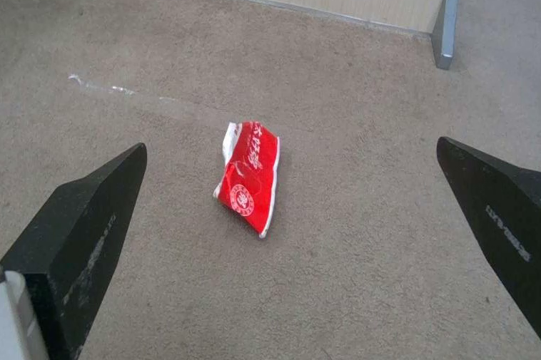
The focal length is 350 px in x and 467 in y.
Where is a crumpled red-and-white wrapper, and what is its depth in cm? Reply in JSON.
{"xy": [249, 176], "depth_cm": 53.5}
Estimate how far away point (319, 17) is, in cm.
96.9
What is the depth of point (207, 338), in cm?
41.4
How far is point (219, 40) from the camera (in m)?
0.838
